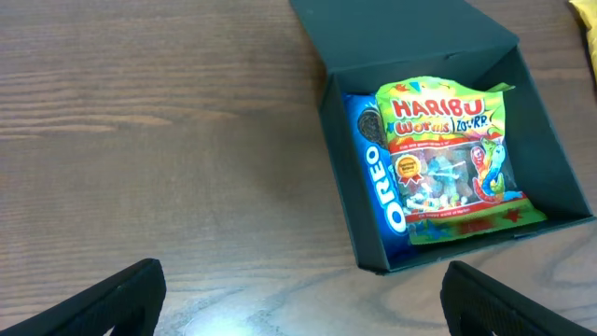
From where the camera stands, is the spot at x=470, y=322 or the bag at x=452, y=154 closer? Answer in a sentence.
Between the spot at x=470, y=322 and the bag at x=452, y=154, the lens is nearest to the spot at x=470, y=322.
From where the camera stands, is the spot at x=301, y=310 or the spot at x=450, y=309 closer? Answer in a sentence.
Between the spot at x=301, y=310 and the spot at x=450, y=309, the lens is nearest to the spot at x=450, y=309.
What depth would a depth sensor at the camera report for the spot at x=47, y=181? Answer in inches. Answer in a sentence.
The estimated depth of the spot at x=47, y=181 from the camera is 12.2in.
